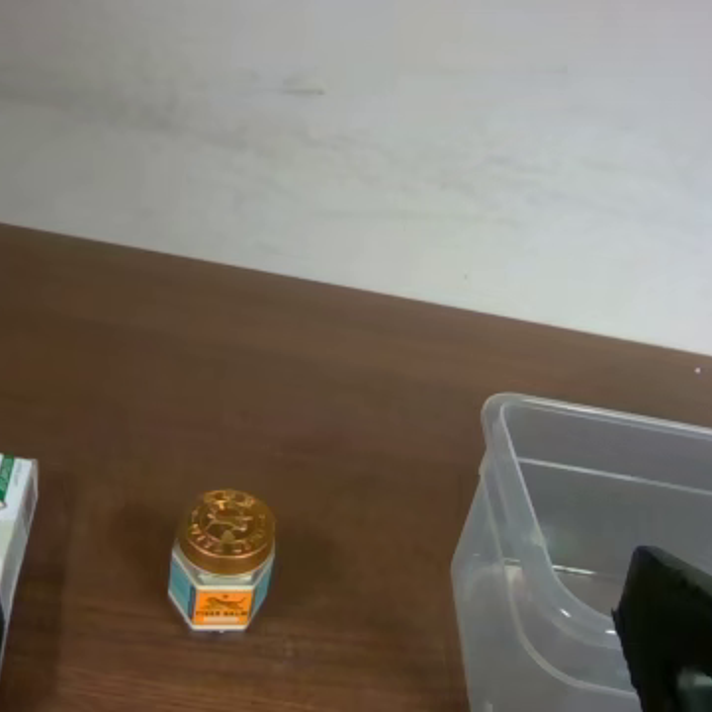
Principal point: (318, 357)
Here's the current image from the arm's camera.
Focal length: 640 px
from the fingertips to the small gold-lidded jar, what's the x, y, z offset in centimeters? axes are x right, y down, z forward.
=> (-3.6, 4.0, 16.0)
